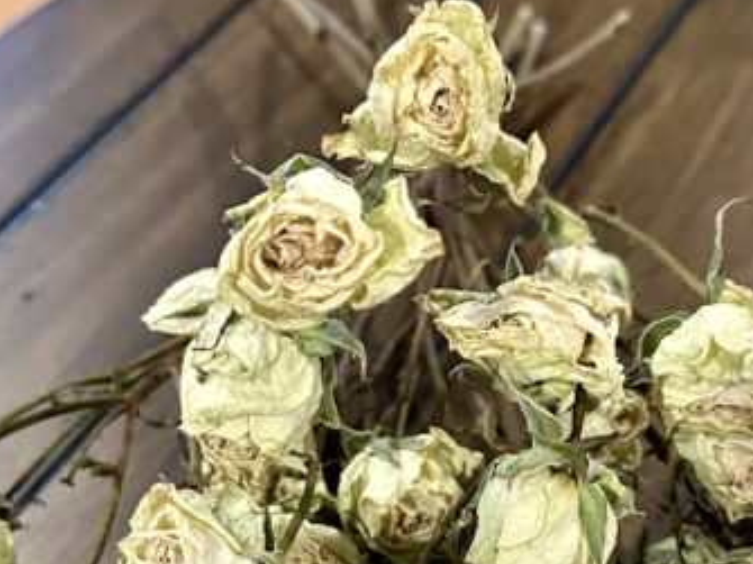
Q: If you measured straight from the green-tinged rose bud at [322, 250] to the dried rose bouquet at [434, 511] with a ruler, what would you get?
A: approx. 7.9 cm
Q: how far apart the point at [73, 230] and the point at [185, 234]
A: approx. 4.2 cm
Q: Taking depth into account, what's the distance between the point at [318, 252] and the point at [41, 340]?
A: approx. 28.6 cm
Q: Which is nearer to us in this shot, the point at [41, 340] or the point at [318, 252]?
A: the point at [318, 252]
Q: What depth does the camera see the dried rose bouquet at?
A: approx. 56.9 cm
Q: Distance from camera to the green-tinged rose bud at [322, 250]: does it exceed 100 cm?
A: no
